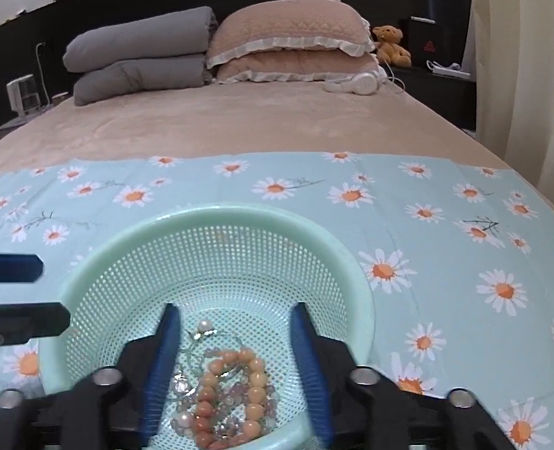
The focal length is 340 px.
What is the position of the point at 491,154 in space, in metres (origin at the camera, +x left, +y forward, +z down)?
(-0.489, 0.643, -0.156)

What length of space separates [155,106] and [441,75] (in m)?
1.22

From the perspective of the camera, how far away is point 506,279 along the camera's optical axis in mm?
288

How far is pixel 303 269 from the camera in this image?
255 millimetres

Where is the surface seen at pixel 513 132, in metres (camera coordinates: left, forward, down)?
(-0.976, 1.095, -0.369)

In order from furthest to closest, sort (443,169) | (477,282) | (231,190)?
(443,169) → (231,190) → (477,282)

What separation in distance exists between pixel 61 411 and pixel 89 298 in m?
0.18

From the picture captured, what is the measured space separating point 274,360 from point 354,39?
124.0 centimetres

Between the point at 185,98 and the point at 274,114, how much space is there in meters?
0.40

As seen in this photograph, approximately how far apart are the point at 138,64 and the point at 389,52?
1126 millimetres

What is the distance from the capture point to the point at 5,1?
1237 millimetres

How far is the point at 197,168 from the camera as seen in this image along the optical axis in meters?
0.53

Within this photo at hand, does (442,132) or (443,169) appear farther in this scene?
(442,132)

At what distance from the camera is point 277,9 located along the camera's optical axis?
1.18m

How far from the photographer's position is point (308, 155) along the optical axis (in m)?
0.56

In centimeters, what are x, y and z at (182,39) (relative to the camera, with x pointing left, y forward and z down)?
(34.3, 113.2, -72.2)

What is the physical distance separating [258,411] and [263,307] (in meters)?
0.10

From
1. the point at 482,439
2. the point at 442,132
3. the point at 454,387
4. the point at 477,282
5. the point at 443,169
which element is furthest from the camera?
the point at 442,132

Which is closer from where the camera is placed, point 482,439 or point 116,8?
point 482,439

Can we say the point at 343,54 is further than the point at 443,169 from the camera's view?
Yes

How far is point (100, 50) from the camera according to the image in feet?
3.62

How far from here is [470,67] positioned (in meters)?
1.37

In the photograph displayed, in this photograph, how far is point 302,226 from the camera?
0.25 m
